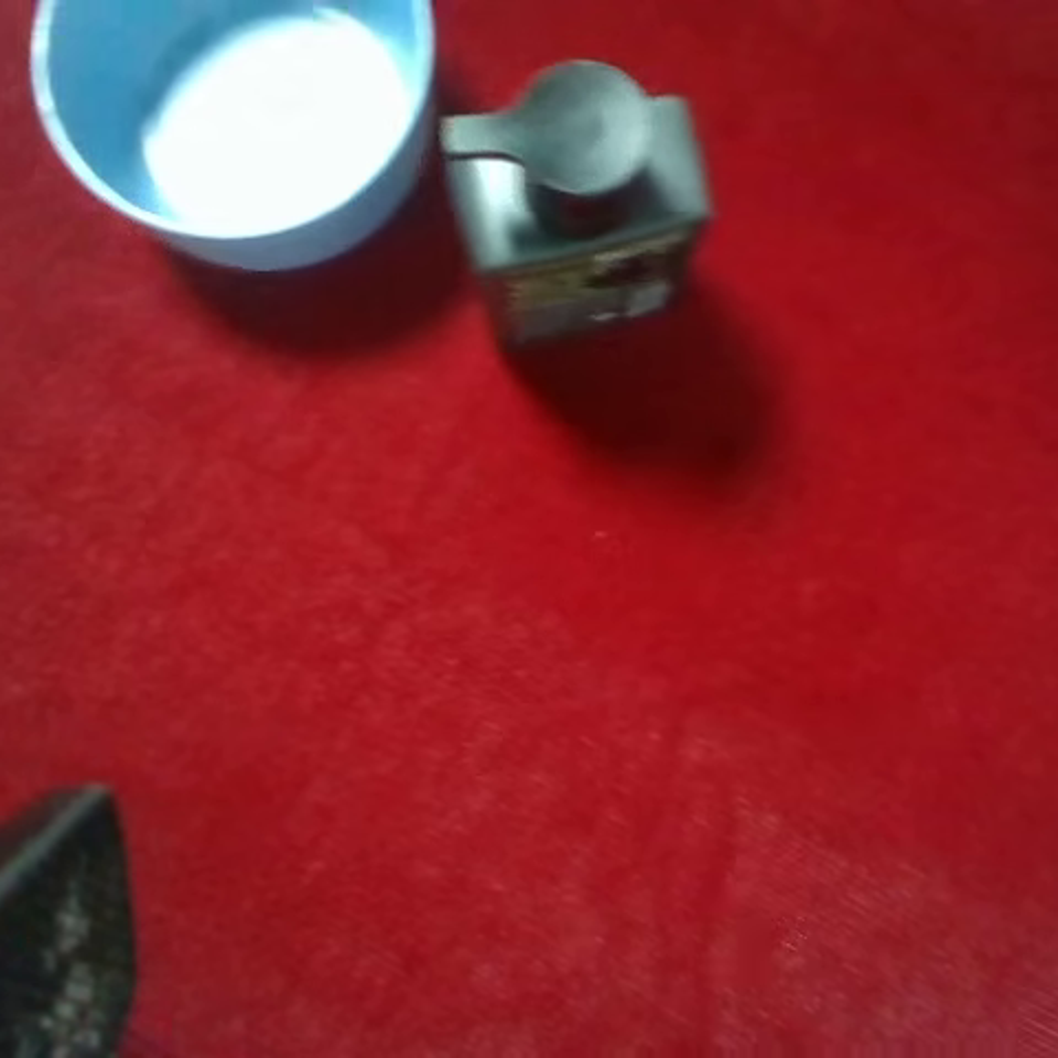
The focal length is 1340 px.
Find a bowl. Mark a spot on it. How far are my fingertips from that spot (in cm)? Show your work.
Where the fingertips would meet: pixel (627, 864), depth ≈ 12.0 cm
Bowl: pixel (254, 131), depth ≈ 44.2 cm
Ahead = object depth - fingertip depth = 44.2 - 12.0 = 32.2 cm
Right of the fingertips ≈ -11.5 cm
Down from the fingertips ≈ -16.0 cm
Total distance = √(ahead² + right² + down²) = √(32.2² + (-11.5)² + (-16.0)²) = 37.8 cm
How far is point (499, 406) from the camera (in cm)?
43.8
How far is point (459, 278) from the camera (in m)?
0.44
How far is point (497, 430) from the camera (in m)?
0.44
